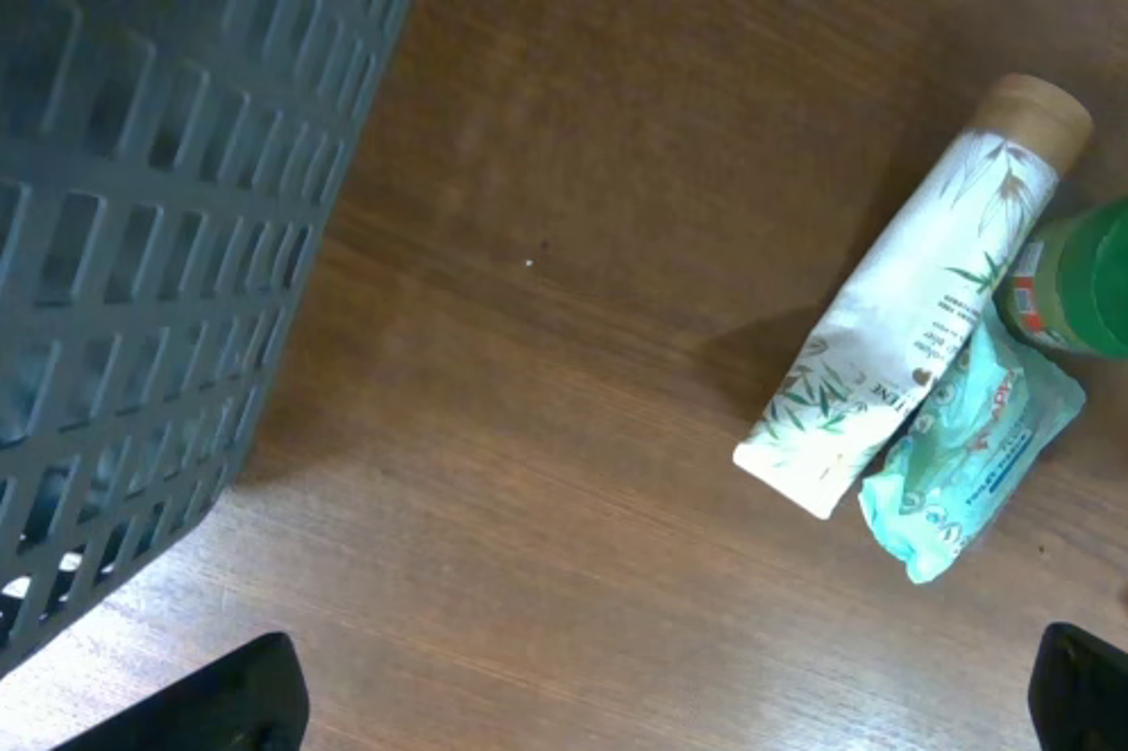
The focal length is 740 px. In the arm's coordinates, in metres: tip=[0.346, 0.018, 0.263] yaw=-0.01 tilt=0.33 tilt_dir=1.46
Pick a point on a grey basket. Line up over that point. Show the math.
Grey basket: pixel (155, 116)
Going straight down, the gripper lands at: (651, 408)
Gap right in the picture ≈ -0.122 m
Gap up in the picture ≈ 0.092 m
Picture right, in the arm's axes = (cos(yaw), sin(yaw)) = (cos(-0.01), sin(-0.01)) = (1.000, -0.010)
Picture up, in the arm's axes = (-sin(yaw), cos(yaw)) = (0.010, 1.000)
Move = gap right × picture right + gap up × picture up = -0.122 × (1.000, -0.010) + 0.092 × (0.010, 1.000) = (-0.121, 0.093) m
New position = tip + move = (0.346, 0.018) + (-0.121, 0.093) = (0.225, 0.111) m
Length of the move = √((-0.121)² + 0.093²) = 0.153 m
Lined up before the move (within 0.02 m)? 0.153 ≥ 0.02, so no
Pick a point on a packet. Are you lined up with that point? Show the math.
Packet: pixel (1002, 404)
Going straight down, the gripper lands at: (651, 408)
Gap right in the picture ≈ 0.154 m
Gap up in the picture ≈ 0.009 m
Picture right, in the arm's axes = (cos(yaw), sin(yaw)) = (cos(-0.01), sin(-0.01)) = (1.000, -0.010)
Picture up, in the arm's axes = (-sin(yaw), cos(yaw)) = (0.010, 1.000)
Move = gap right × picture right + gap up × picture up = 0.154 × (1.000, -0.010) + 0.009 × (0.010, 1.000) = (0.154, 0.007) m
New position = tip + move = (0.346, 0.018) + (0.154, 0.007) = (0.500, 0.025) m
Length of the move = √(0.154² + 0.007²) = 0.154 m
Lined up (within 0.02 m)? 0.154 ≥ 0.02, so no
